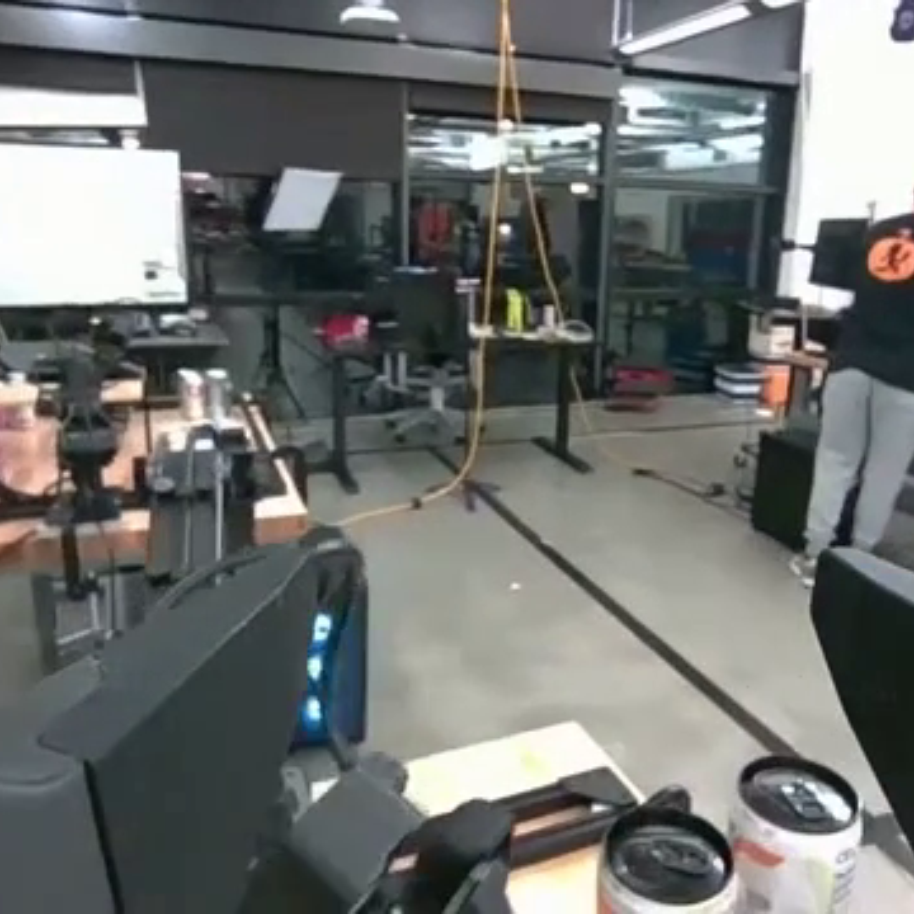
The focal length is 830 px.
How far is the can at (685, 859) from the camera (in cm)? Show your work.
Actual size ≈ 5.4 cm
Edges: (602, 859), (732, 859)
Size in the image = 732 − 602 = 130 px
Depth = focal length × actual size / size in the image = 830 × 5.4 / 130 = 34.5 cm
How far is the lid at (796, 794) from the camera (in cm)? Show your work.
Actual size ≈ 5.3 cm
Edges: (739, 789), (855, 801)
Size in the image = √((855 − 739)² + (801 − 789)²) = 117 px
Depth = focal length × actual size / size in the image = 830 × 5.3 / 117 = 37.6 cm
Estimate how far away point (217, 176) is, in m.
4.343
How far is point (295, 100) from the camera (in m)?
4.421
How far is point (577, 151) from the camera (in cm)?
517.1
